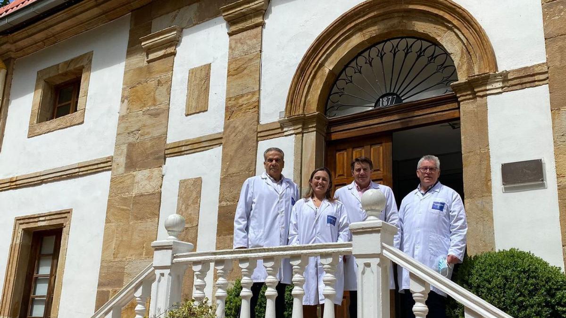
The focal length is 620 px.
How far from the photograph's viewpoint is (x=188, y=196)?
7.88 meters

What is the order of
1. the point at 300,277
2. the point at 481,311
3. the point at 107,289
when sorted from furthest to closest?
the point at 107,289, the point at 300,277, the point at 481,311

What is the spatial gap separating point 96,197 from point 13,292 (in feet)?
6.90

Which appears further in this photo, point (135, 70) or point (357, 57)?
point (135, 70)

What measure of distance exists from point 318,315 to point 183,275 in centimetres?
144

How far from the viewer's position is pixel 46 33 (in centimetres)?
1049

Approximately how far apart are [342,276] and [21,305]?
6651 mm

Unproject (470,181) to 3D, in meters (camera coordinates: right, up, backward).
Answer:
(1.75, -0.21, -5.77)

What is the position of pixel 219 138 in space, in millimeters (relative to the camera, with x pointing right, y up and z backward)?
(-801, 262, -7812)

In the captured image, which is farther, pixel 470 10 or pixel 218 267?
pixel 470 10

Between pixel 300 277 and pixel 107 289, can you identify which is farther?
pixel 107 289

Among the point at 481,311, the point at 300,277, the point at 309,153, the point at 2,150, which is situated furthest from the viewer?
the point at 2,150

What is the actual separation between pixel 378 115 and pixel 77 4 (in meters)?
5.57

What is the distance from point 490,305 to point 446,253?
1017 mm

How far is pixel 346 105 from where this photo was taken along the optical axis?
24.5 ft

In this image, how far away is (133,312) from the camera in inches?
306

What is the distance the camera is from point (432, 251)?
4.73m

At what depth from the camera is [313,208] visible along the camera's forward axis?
5074 mm

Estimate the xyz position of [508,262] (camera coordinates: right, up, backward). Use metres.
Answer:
(1.70, -0.78, -4.66)

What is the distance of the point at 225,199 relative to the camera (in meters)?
7.47

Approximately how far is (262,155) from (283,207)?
6.63 feet

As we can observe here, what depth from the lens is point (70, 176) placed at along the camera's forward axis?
31.1ft

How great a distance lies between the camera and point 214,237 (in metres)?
7.45
